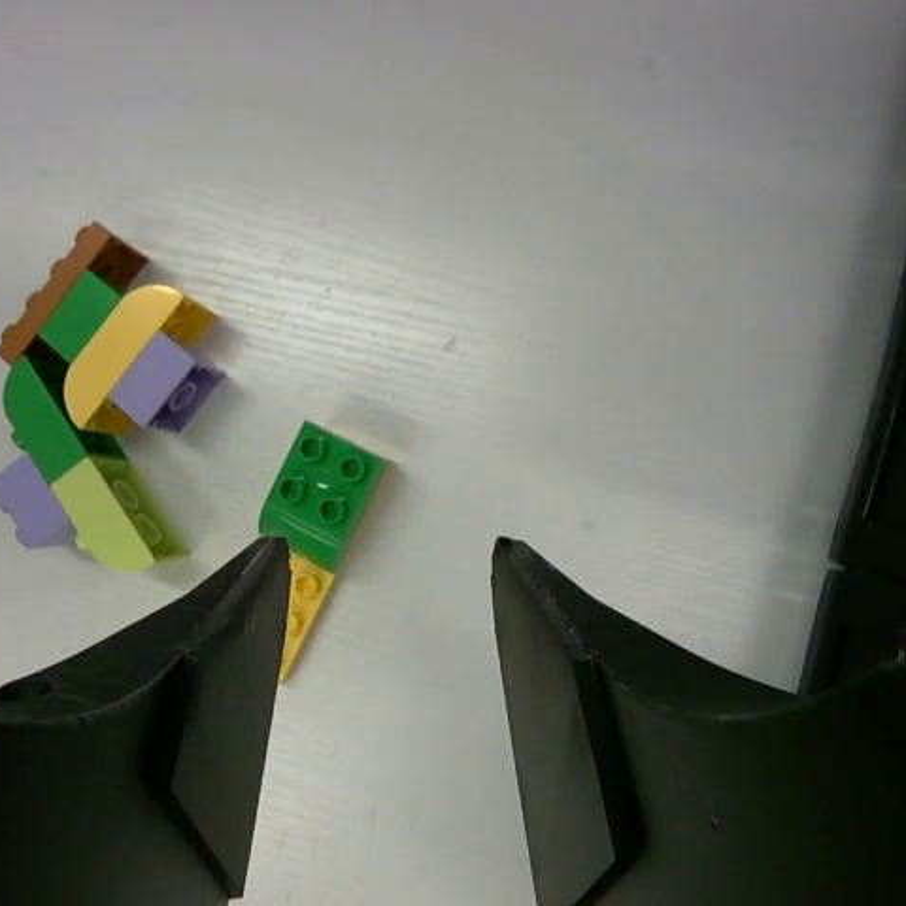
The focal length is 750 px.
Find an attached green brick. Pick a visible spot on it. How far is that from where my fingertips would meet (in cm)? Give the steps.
Where the fingertips would meet: pixel (388, 554), depth ~ 14.9 cm
Attached green brick: pixel (325, 486), depth ~ 25.7 cm
Forward = object depth - fingertip depth = 25.7 - 14.9 = 10.8 cm
Right of the fingertips ~ -2.2 cm
Down from the fingertips ~ -0.8 cm
Straight-line distance = sqrt(forward**2 + right**2 + down**2) = sqrt(10.8**2 + (-2.2)**2 + (-0.8)**2) = 11.1 cm
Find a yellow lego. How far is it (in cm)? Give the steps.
Position in the image: (150, 310)
Edges: (68, 415), (182, 294)
Span in the image = sqrt((182 - 68)**2 + (415 - 294)**2) = 166 px
Actual span ~ 6.1 cm
Distance from the camera = focal length * actual span / span in the image = 750 * 6.1 / 166 = 27.6 cm
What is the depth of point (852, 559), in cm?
22.8
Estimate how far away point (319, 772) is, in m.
0.282
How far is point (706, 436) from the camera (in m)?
0.269
